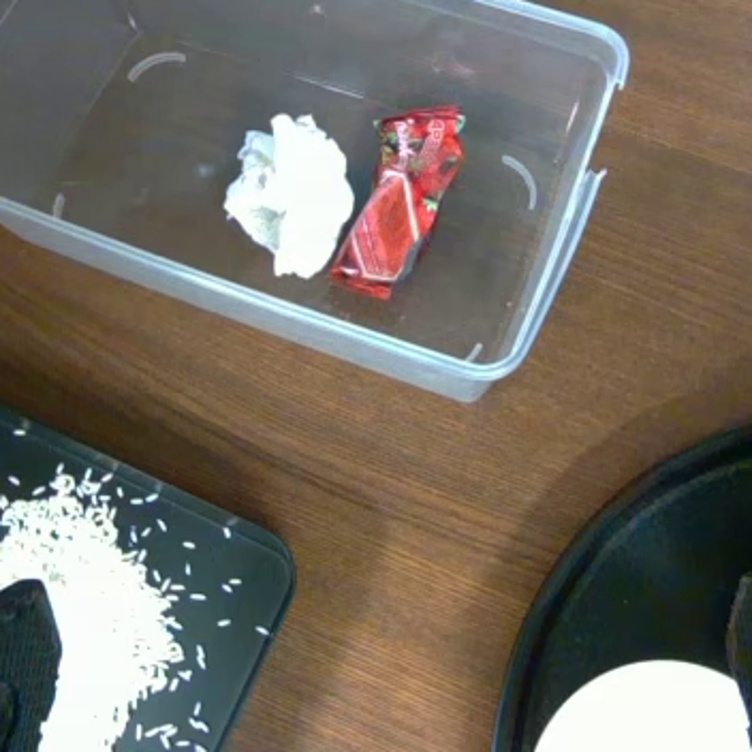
Which direction, left or right from the camera's perspective, does the red snack wrapper travel if someone pushes it directly toward the tissue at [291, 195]?
left
In standard pixel coordinates, does the red snack wrapper have a smaller x-coordinate than the tissue?
no
